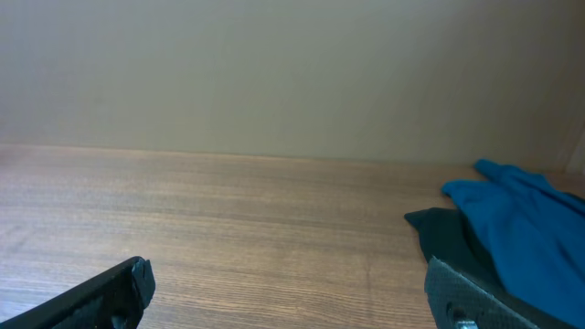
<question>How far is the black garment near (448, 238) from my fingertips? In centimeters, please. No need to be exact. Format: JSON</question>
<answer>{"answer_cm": 35}</answer>
